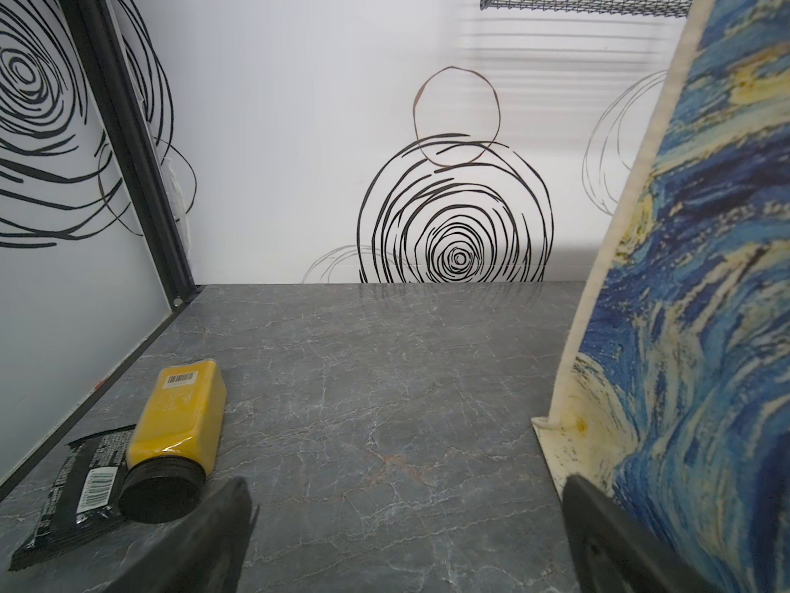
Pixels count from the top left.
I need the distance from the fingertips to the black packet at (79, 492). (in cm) 24.2 centimetres
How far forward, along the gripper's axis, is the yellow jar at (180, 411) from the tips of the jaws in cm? 11.3 centimetres
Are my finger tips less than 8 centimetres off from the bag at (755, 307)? no
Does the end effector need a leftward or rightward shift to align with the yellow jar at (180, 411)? left
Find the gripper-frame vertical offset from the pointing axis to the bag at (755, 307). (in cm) 3.2 centimetres up
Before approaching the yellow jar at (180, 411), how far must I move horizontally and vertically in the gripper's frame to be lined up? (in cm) 15.9 centimetres left, 8.3 centimetres down
